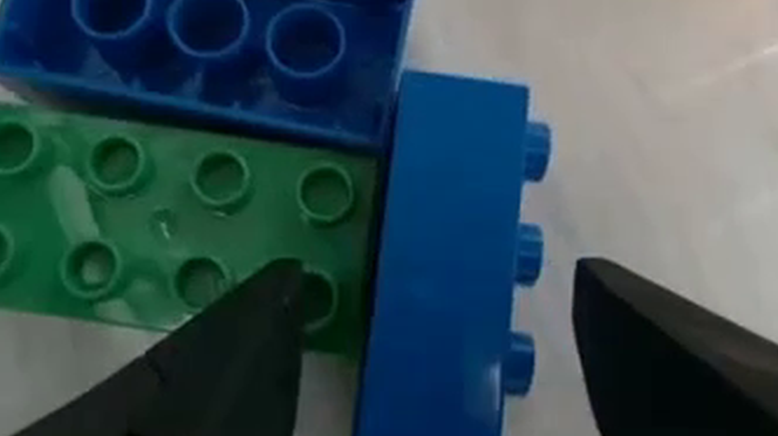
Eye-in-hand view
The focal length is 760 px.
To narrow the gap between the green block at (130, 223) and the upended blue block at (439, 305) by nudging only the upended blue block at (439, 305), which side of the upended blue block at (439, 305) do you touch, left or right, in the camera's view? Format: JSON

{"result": "right"}

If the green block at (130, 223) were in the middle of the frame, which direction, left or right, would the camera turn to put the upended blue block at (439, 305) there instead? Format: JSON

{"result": "right"}

